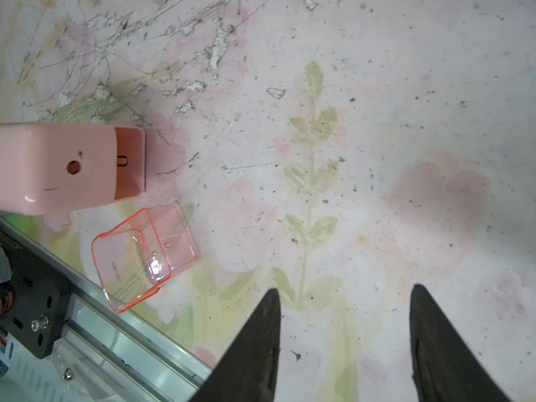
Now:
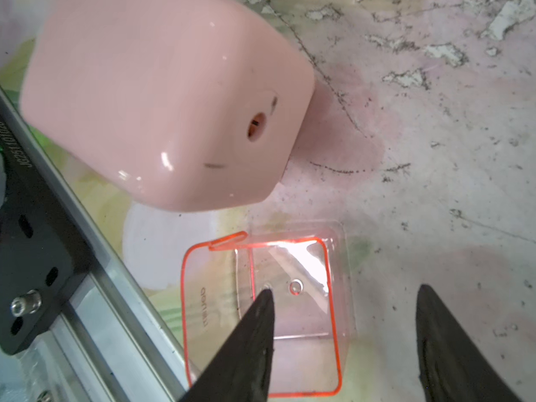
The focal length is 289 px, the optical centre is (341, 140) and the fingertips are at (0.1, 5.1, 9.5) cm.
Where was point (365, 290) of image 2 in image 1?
[197, 228]
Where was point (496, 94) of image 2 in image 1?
[222, 98]
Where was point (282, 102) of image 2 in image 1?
[87, 151]
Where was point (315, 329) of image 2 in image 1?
[183, 262]
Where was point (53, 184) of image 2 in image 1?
[37, 252]
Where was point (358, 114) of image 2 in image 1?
[169, 137]
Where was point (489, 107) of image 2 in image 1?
[221, 105]
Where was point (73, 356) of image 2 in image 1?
[79, 345]
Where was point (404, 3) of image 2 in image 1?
[171, 67]
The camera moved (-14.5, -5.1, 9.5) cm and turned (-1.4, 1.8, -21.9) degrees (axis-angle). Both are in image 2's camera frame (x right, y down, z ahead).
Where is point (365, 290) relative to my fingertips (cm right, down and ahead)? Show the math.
Same point in image 1: (197, 228)
Lens distortion: small
Without the rotation = (197, 228) rotated by (1.4, -1.8, 21.9) degrees = (165, 160)
Disparity in x = 165 - 365 = -200 px
Pixels from centre = 165 - 341 = -176 px
Depth = (focal length × move right - pixels from centre × move ahead) / disparity = (289 × (-14.5) - (-176) × 9.5) / (-200) = (-4190.5 - (-1672)) / (-200) = -2518.5 / (-200) = 12.6 cm
Right of the camera ≈ 1.0 cm
Down from the camera ≈ 6.1 cm
Offset = (right, down, depth) - fingertips = (1.0, 6.1, 12.6) - (0.1, 5.1, 9.5) = (0.9, 1.0, 3.1) cm
Would closing now pinch that exact spot? no
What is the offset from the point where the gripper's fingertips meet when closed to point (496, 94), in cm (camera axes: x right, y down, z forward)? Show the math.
Same point in image 1: (222, 98)
Lens distortion: small
Without the rotation = (222, 98) rotated by (1.4, -1.8, 21.9) degrees = (237, 46)
Disparity in x = 237 - 496 = -259 px
Pixels from centre = 237 - 341 = -104 px
Depth = (focal length × move right - pixels from centre × move ahead) / disparity = (289 × (-14.5) - (-104) × 9.5) / (-259) = (-4190.5 - (-988)) / (-259) = -3202.5 / (-259) = 12.4 cm
Right of the camera ≈ 6.7 cm
Down from the camera ≈ -1.8 cm
Offset = (right, down, depth) - fingertips = (6.7, -1.8, 12.4) - (0.1, 5.1, 9.5) = (6.6, -6.9, 2.9) cm
Would closing now pinch that exact spot? no
